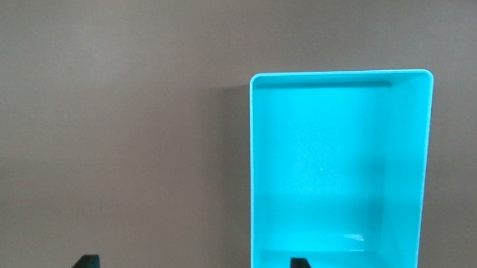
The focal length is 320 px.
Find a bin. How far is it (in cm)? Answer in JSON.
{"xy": [338, 181], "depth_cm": 55.6}
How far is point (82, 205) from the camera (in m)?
0.600
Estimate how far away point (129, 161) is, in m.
0.580
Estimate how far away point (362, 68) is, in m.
0.524
